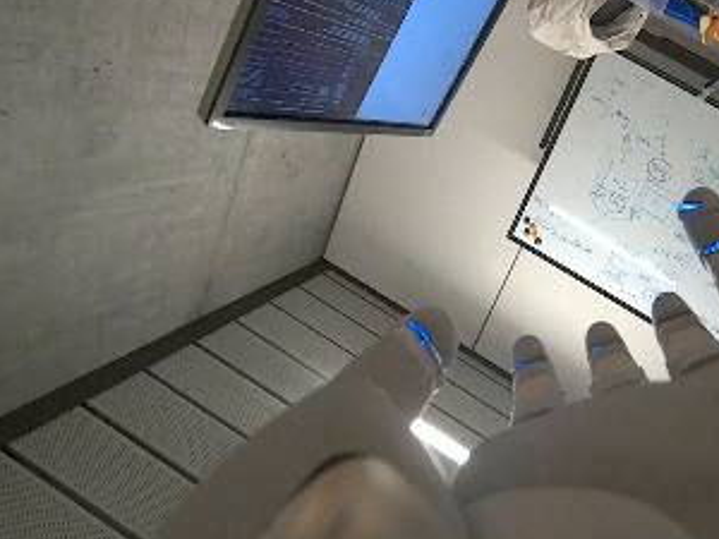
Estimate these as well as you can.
Query: Please tell me the depth of pixel <248, 362> as seen from the camera.
[1] 4.1 ft
[2] 7.0 ft
Result: [2]
Query: Less than 4.1 ft between the lens and pixel <188, 451>?
[1] No
[2] Yes
Result: [1]
Query: whether pixel <32, 209> is farther from the viewer than pixel <444, 269>
[1] Yes
[2] No
Result: [2]
